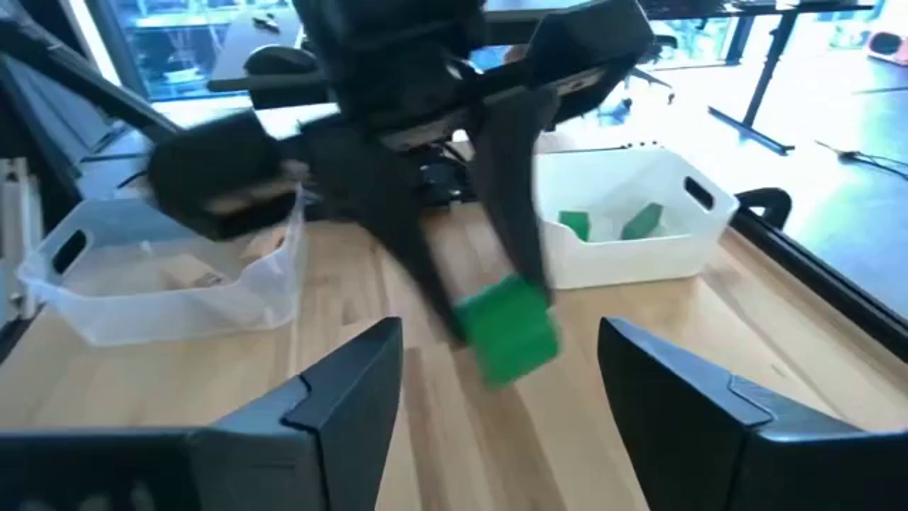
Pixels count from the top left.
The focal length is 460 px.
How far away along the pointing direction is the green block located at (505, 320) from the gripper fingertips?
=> Around 51 mm to go.
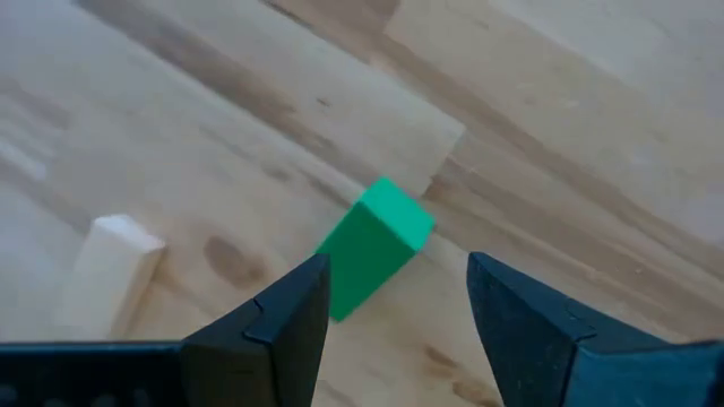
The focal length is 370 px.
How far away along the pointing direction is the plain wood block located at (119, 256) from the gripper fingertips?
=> Around 54 mm to go.
